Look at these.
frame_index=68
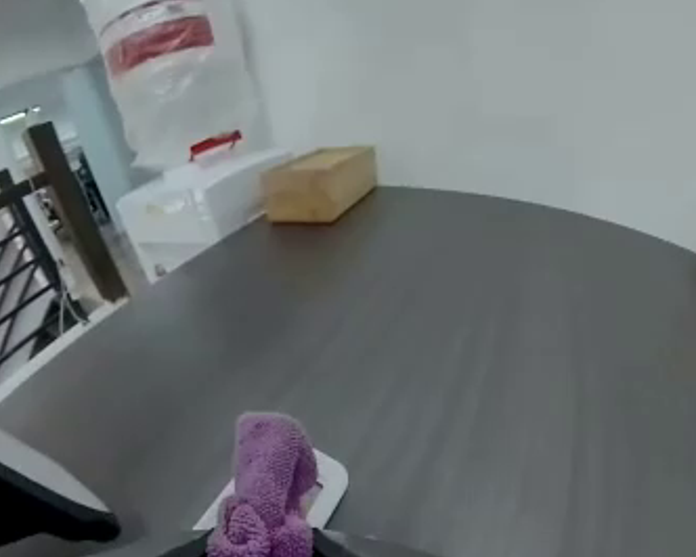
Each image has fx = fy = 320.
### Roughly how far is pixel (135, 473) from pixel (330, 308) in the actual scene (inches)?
8.2 in

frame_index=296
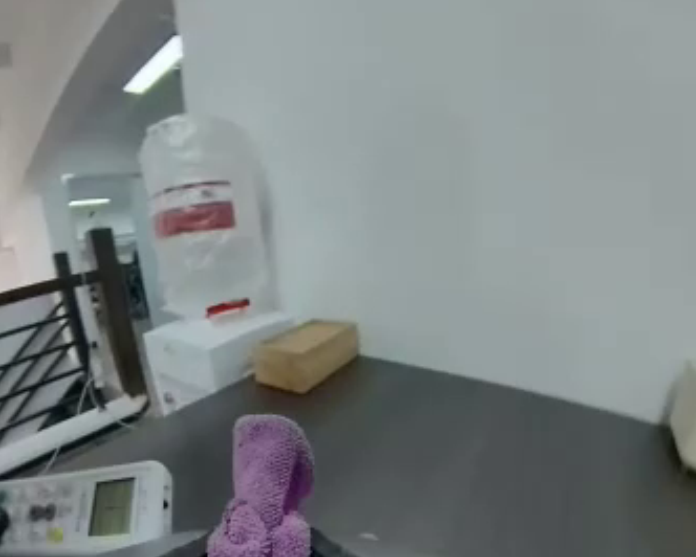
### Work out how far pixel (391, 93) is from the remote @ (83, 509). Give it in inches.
29.0 in

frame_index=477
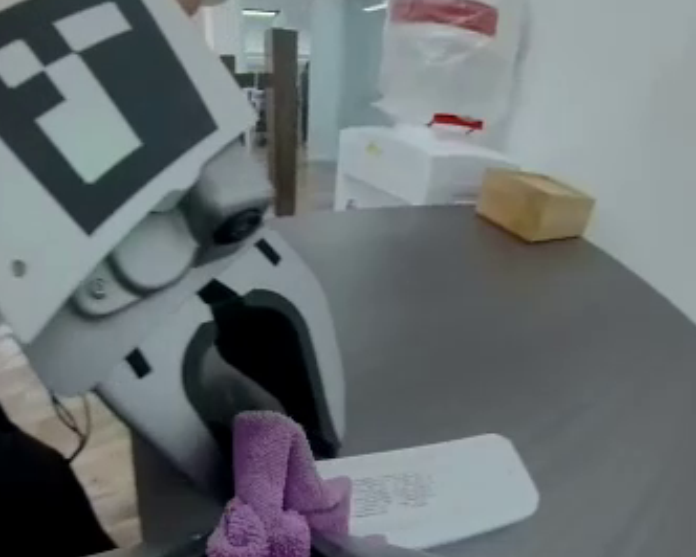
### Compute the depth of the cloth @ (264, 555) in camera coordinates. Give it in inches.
2.0 in

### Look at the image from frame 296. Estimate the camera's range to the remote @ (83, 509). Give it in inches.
3.5 in

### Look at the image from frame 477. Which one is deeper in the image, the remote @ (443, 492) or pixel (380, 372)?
pixel (380, 372)

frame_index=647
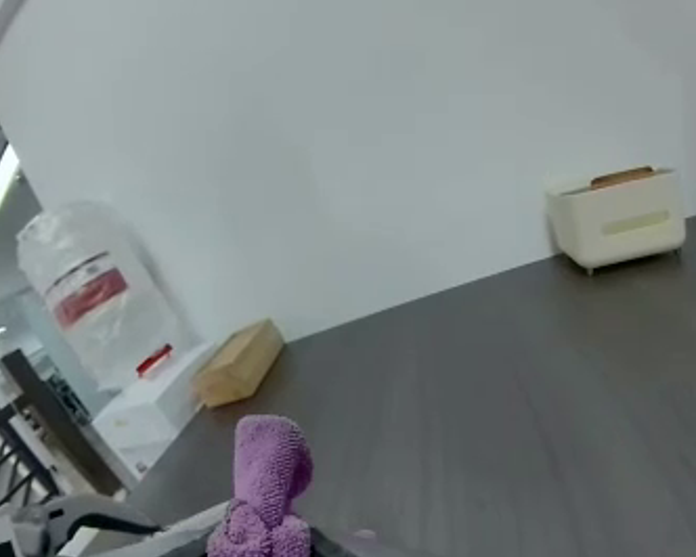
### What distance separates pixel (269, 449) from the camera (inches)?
3.6 in

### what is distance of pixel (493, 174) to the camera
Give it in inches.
23.5 in

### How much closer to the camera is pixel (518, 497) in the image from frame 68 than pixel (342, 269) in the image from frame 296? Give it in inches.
23.1 in

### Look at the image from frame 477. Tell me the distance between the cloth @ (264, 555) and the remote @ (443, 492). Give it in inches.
4.1 in

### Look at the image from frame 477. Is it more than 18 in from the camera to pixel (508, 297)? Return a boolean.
false

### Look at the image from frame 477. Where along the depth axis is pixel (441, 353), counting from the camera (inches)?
9.4 in

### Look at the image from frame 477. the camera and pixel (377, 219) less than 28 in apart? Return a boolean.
true

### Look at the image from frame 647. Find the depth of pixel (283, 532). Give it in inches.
2.9 in

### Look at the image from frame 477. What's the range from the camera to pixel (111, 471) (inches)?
24.0 in

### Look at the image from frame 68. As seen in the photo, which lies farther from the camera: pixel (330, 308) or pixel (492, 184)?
pixel (492, 184)

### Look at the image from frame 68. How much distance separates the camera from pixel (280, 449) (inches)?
3.6 in

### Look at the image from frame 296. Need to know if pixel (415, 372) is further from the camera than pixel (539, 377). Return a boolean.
true

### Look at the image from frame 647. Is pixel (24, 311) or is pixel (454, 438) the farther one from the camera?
pixel (24, 311)

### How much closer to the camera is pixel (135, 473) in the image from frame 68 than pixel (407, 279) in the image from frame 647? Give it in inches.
21.0 in

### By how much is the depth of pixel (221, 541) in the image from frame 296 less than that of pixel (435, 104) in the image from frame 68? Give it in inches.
19.5 in

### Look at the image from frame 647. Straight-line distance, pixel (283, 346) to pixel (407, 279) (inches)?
12.6 in

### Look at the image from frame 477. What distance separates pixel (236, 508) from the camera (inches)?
2.5 in

